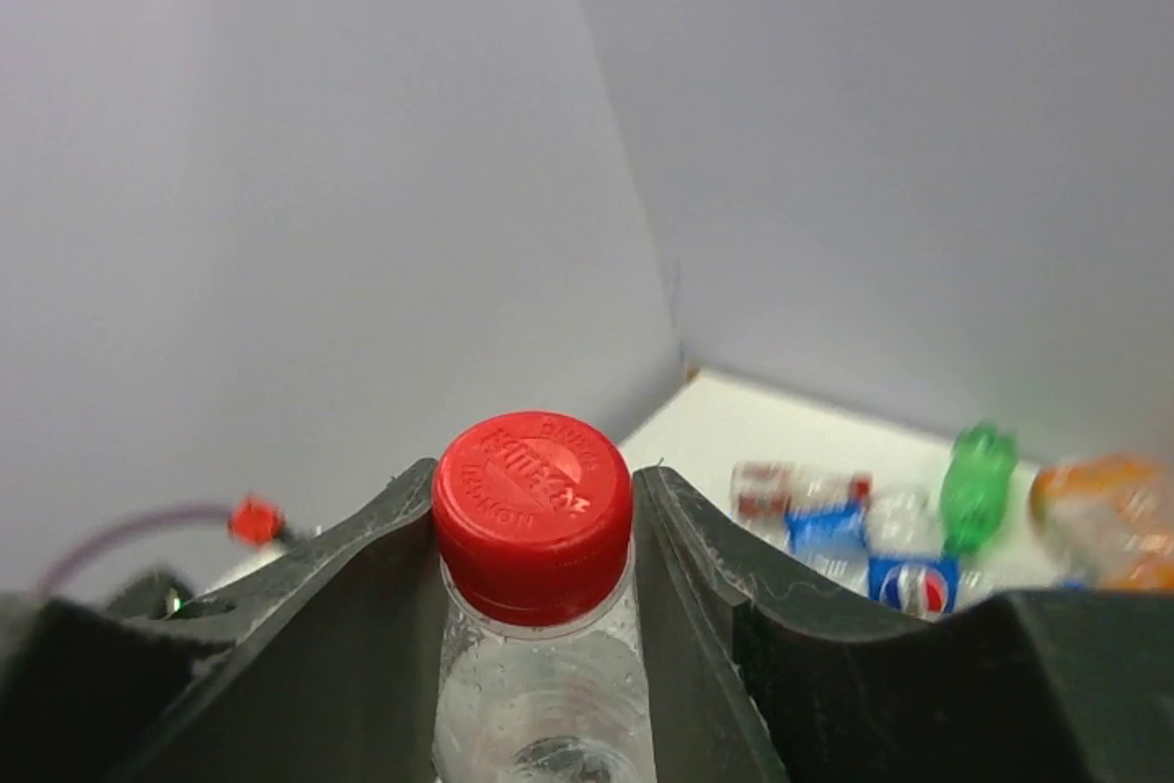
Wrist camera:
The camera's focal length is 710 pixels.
The arm must reach the red cap at (530, 482), starting from the bottle at (982, 452); which direction across the image is that, right or left?
Answer: Left
Which side of the bottle at (982, 452), left or right in the camera view, faces away from the red cap at (530, 482)?
Answer: Right
A list sorted from nearest to farthest from the camera puts the red cap at (530, 482) before the bottle at (982, 452). Is that order correct or wrong?
Answer: Correct
